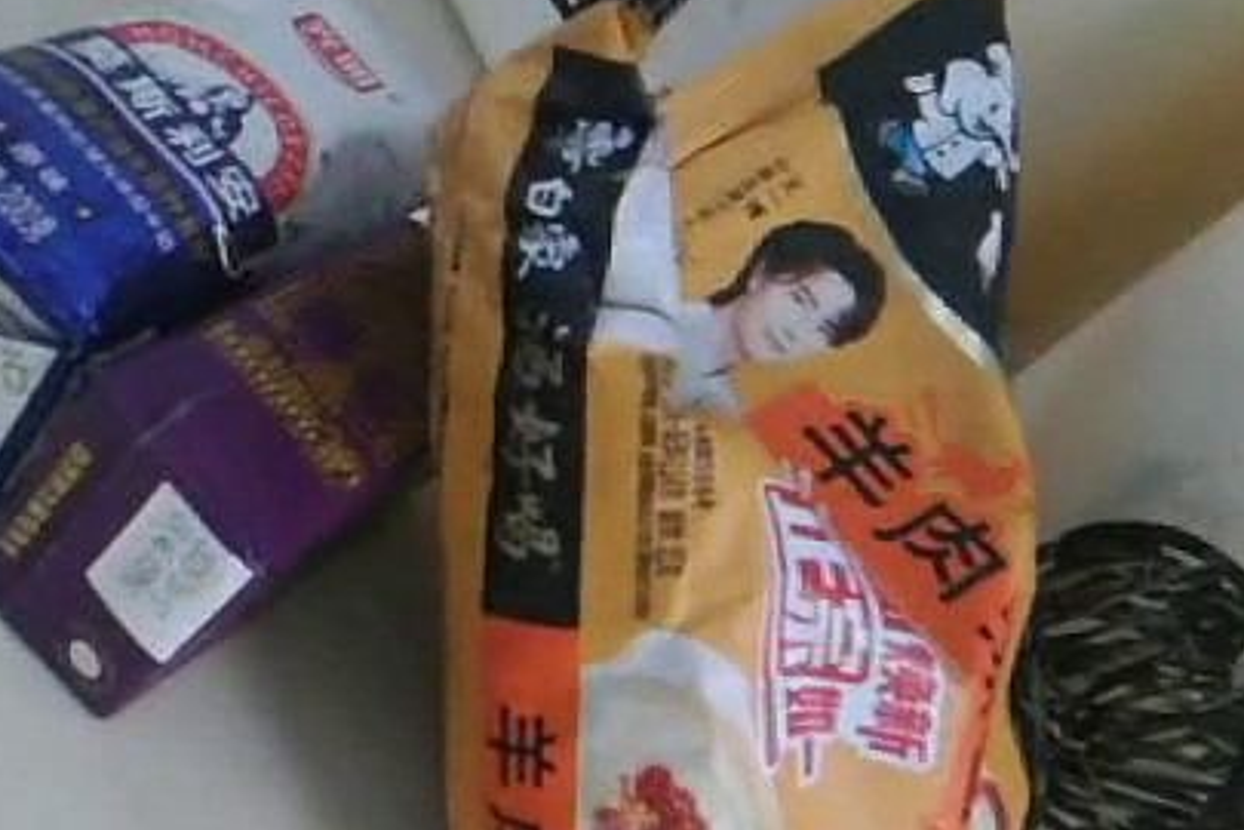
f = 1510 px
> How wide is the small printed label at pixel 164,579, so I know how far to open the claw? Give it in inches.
0.6in.
